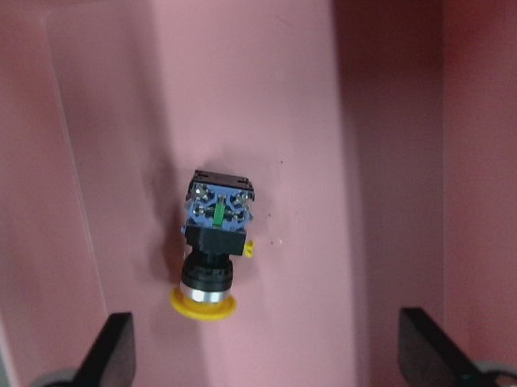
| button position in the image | (215, 246) |
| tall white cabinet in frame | no |
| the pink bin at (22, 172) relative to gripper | left by 4 in, up by 2 in, forward by 1 in |
